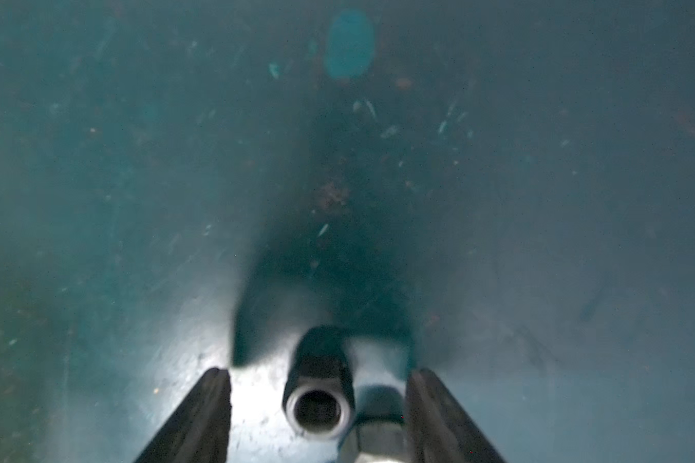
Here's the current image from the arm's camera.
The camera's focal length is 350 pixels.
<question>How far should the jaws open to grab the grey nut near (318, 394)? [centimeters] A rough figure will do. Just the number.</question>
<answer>2</answer>
